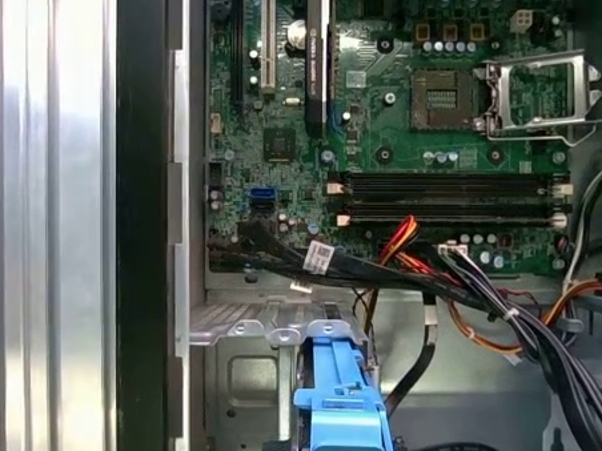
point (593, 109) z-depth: 0.336 m
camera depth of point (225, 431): 0.364 m
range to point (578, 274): 0.361 m
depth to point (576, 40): 0.358 m
